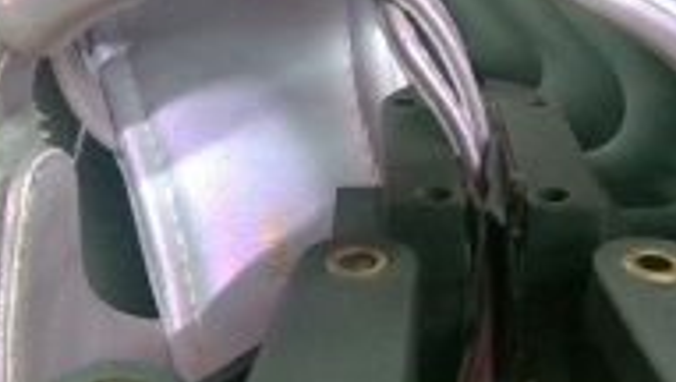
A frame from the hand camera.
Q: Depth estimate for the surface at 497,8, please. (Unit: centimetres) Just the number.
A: 23.2
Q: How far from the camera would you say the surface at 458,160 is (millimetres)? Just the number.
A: 98
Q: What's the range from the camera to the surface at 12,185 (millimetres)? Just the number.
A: 120
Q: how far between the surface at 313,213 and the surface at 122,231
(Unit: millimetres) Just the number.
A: 35
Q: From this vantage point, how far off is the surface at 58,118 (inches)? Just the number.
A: 5.2
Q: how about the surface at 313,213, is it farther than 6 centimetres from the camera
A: Yes
